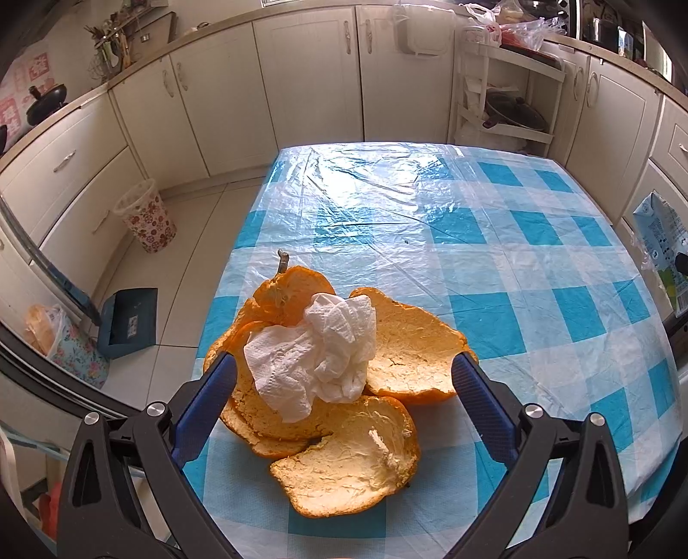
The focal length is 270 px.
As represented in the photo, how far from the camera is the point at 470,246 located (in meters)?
0.228

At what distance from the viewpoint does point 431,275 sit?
0.692 ft

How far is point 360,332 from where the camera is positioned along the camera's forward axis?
0.445 ft

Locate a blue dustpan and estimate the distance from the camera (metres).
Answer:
(128,323), 0.698 metres

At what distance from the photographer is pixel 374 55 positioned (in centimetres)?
70.4

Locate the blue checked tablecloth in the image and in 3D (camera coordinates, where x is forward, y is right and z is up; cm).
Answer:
(473,224), at (24.7, 13.5, 5.7)

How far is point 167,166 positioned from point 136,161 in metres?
0.187

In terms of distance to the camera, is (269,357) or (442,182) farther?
(442,182)

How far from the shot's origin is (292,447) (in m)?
0.123

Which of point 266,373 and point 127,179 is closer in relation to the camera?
point 266,373

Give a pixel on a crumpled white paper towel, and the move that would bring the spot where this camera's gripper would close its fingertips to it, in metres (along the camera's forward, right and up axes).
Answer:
[318, 357], offset (0.002, -0.012, -0.005)

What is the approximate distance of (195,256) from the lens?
88.3 centimetres

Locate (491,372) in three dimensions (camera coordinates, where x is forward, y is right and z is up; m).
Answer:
(0.155, 0.103, -0.064)

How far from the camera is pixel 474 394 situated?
0.085 metres

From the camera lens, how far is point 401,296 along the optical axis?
0.661ft

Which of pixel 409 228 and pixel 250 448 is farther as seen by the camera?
pixel 409 228

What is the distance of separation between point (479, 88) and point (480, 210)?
2.556ft

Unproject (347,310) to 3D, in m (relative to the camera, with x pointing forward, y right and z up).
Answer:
(0.137, 0.003, -0.016)

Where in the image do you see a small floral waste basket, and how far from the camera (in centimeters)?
(145,219), 81.0 centimeters

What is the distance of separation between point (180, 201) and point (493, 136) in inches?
56.54

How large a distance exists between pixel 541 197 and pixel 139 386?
1029 millimetres
